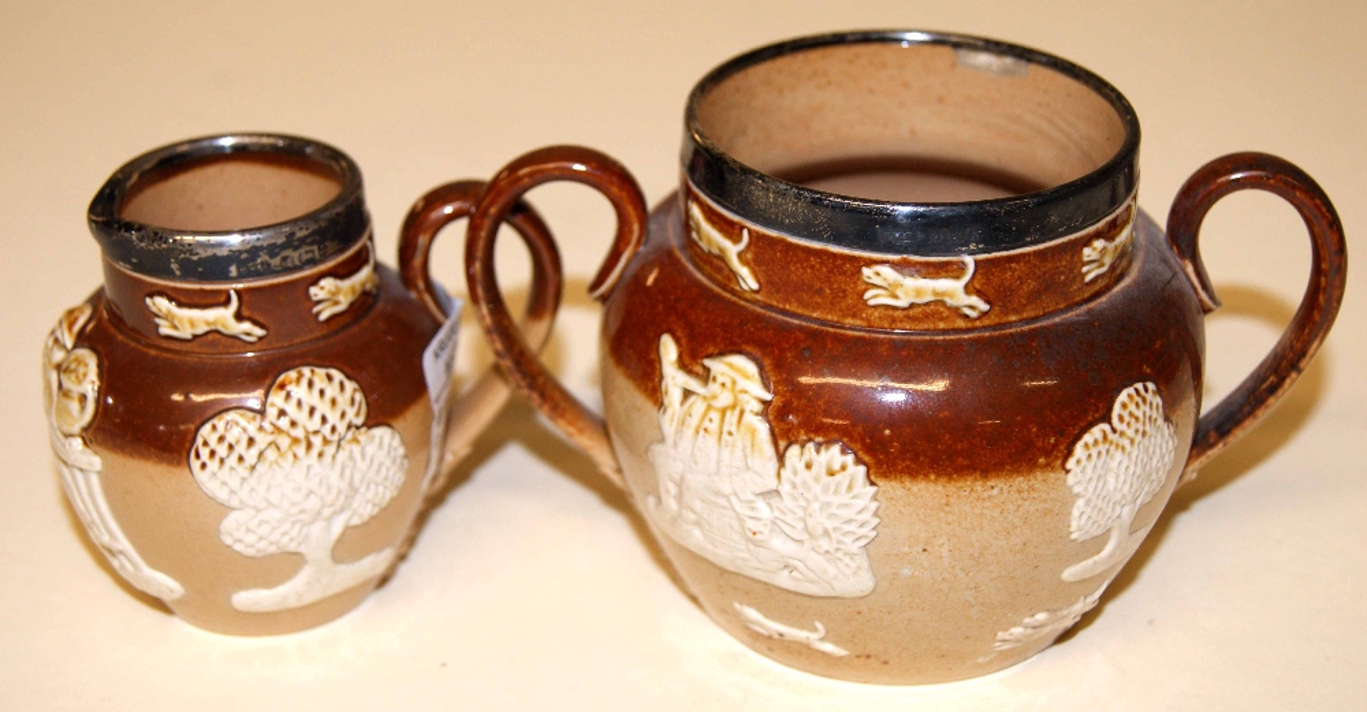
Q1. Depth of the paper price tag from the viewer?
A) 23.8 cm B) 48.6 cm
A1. B

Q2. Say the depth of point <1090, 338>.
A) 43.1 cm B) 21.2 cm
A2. A

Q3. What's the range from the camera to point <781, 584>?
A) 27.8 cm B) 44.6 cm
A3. B

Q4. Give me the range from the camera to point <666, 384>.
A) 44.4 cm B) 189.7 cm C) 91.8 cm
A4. A

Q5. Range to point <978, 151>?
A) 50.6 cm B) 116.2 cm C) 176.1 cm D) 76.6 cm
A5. A

